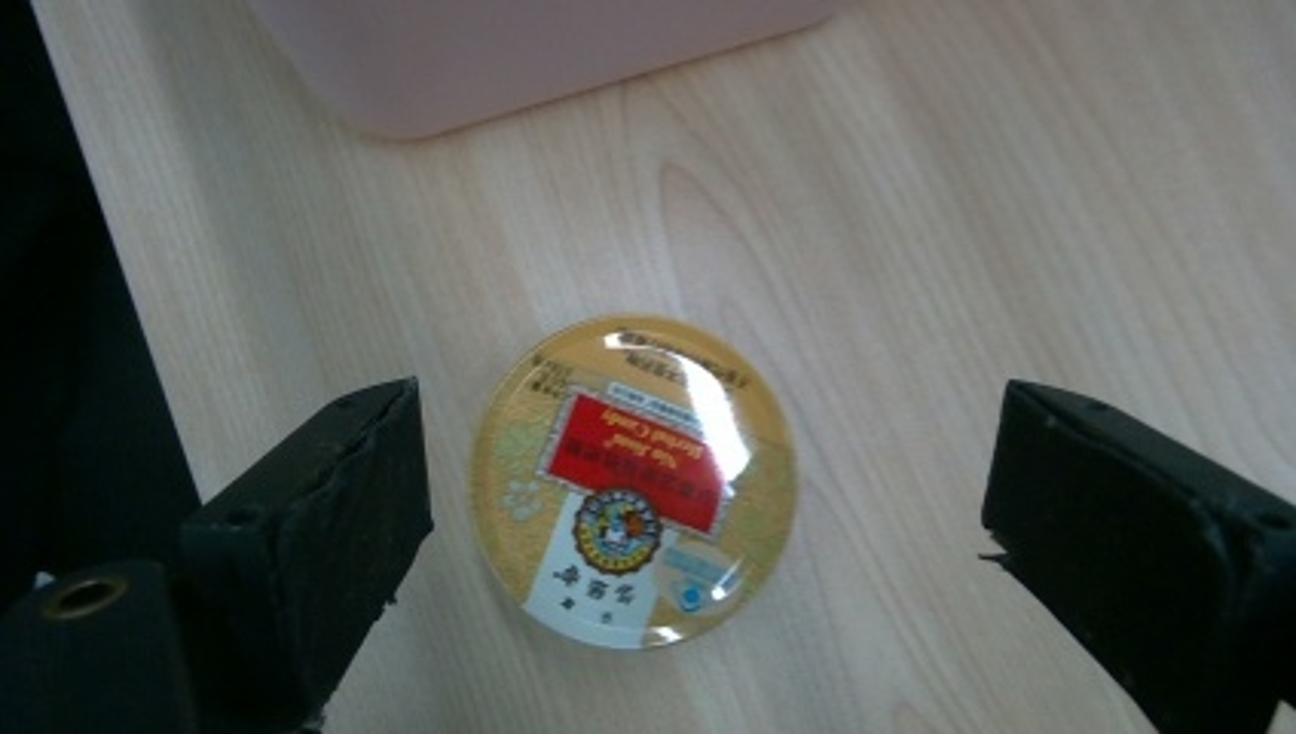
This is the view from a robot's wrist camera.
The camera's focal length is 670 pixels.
the small round tin grip opening:
2.7 in
